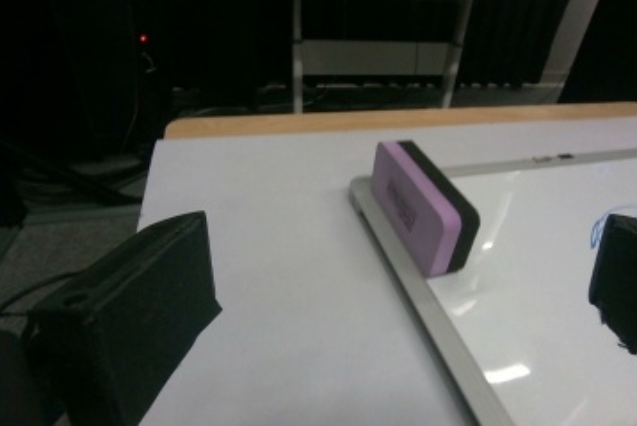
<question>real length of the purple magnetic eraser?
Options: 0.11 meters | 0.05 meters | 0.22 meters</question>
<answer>0.11 meters</answer>
